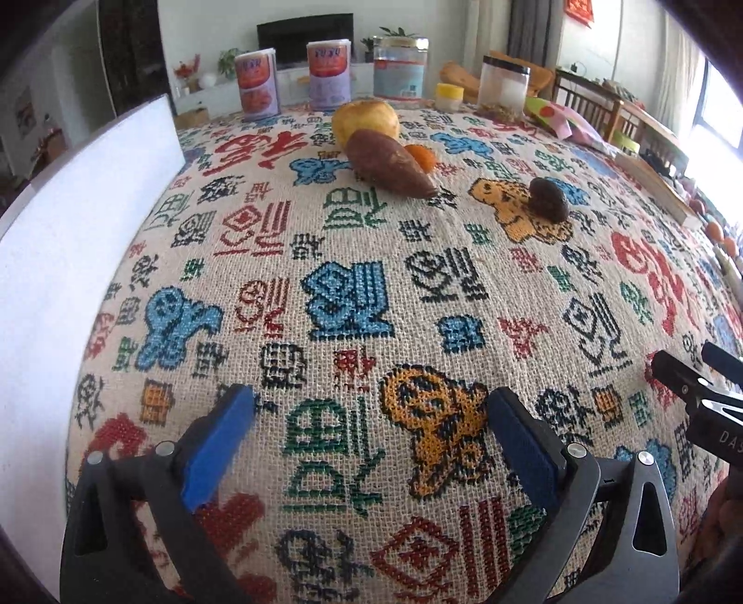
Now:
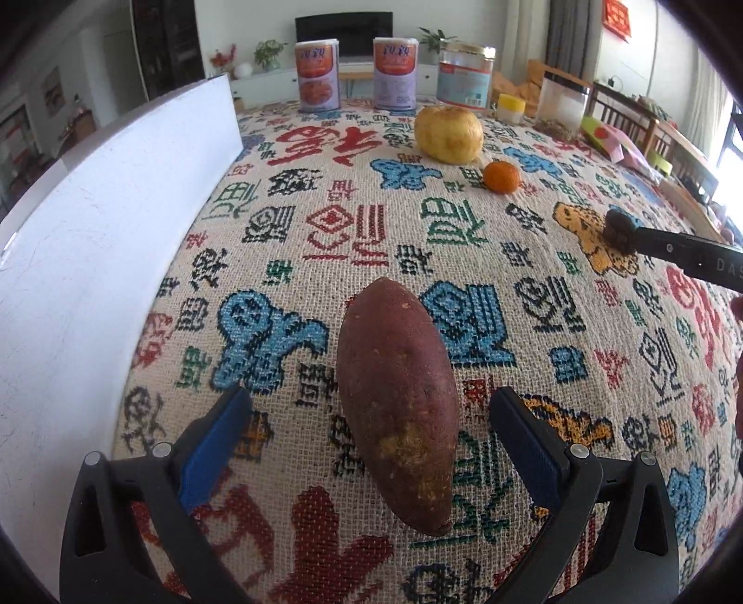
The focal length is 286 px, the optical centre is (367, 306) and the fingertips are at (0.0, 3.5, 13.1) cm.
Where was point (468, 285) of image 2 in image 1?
[354, 264]
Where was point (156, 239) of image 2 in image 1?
[103, 251]
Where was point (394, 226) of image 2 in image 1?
[296, 218]
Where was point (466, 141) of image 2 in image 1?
[378, 130]
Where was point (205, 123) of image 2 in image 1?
[145, 145]
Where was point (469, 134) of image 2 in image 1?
[381, 124]
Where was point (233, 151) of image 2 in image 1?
[175, 166]
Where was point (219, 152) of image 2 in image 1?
[160, 169]
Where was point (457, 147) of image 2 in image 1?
[369, 138]
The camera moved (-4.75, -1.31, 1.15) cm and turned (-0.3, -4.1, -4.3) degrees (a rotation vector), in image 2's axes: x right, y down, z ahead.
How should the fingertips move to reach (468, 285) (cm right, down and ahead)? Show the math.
Same point in image 1: (354, 264)
Lens distortion: small
With the camera's turn undone = (354, 264) rotated by (0.3, 4.1, 4.3) degrees = (378, 262)
Shift in x = 378 - 468 = -90 px
Pixels from centre = 378 - 367 = 11 px
Depth = (focal length × move right - pixels from centre × move ahead) / shift = (286 × (-4.75) - 11 × 1.15) / (-90) = (-1358.5 - 12.65) / (-90) = -1371.15 / (-90) = 15.2 cm
Right of the camera ≈ 5.6 cm
Down from the camera ≈ -1.1 cm
From the fingertips = (right, down, depth) - fingertips = (5.6, -1.1, 15.2) - (0.0, 3.5, 13.1) = (5.6, -4.6, 2.1) cm
Is that point where the fingertips would close? no
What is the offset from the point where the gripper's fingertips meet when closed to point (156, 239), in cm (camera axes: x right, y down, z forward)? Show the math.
Same point in image 1: (103, 251)
Lens distortion: too large to triangulate
Estimated depth ≈ 14.1 cm
Right of the camera ≈ -13.4 cm
Down from the camera ≈ -4.2 cm
From the fingertips = (right, down, depth) - fingertips = (-13.4, -4.2, 14.1) - (0.0, 3.5, 13.1) = (-13.4, -7.7, 1.0) cm
Is that point where the fingertips would close? no
